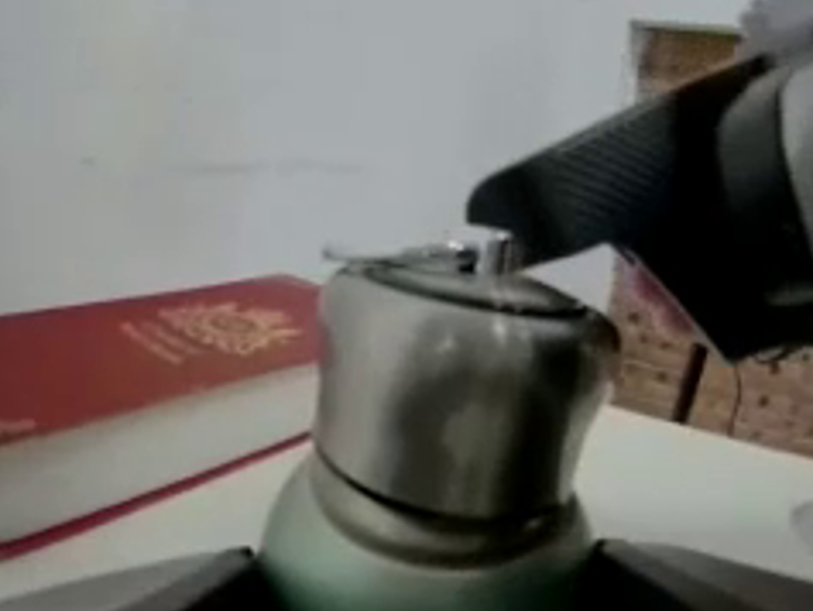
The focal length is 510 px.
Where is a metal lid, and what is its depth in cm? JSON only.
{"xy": [461, 382], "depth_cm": 8.5}
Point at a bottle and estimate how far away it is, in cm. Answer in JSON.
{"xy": [423, 554], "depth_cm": 8.9}
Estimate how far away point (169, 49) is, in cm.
36.3
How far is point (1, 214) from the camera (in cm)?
28.2
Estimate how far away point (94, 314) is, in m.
0.307
